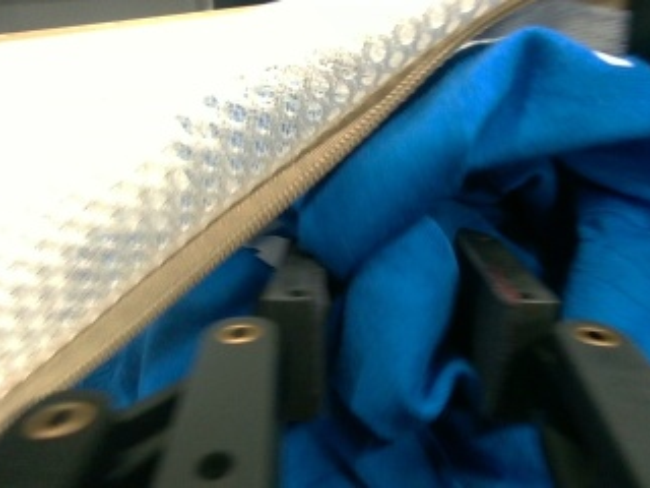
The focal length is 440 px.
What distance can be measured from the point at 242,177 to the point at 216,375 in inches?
1.54

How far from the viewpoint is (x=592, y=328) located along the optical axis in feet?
0.217

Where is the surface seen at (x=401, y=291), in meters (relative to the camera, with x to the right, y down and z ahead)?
(0.014, 0.009, 0.082)

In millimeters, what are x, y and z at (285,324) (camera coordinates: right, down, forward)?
(-7, 14, 77)

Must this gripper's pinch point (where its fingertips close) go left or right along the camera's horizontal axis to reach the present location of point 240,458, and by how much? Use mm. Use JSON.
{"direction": "left", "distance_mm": 25}

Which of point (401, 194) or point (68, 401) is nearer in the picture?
point (68, 401)

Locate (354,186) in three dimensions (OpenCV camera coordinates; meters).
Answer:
(0.006, -0.011, 0.087)

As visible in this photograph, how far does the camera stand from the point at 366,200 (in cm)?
8.6

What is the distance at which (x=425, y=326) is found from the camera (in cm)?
8.1

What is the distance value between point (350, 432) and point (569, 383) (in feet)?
0.140

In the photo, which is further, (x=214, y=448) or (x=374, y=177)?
(x=374, y=177)

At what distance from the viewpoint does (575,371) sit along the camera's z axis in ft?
0.193

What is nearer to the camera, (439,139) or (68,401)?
(68,401)

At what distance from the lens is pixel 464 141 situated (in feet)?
0.272

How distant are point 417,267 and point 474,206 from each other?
2.6 cm

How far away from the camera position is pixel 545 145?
8.6 centimetres

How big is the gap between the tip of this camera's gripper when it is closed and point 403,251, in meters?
0.028

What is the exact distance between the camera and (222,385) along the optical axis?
0.061m

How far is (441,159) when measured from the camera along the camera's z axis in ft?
0.274

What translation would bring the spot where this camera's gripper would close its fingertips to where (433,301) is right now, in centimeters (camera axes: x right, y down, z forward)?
(0.5, 0.3, -3.0)

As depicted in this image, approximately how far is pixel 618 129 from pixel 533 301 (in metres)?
0.043

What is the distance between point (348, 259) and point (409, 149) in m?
0.025

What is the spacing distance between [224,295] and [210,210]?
22 millimetres

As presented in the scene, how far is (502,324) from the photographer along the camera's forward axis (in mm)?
71
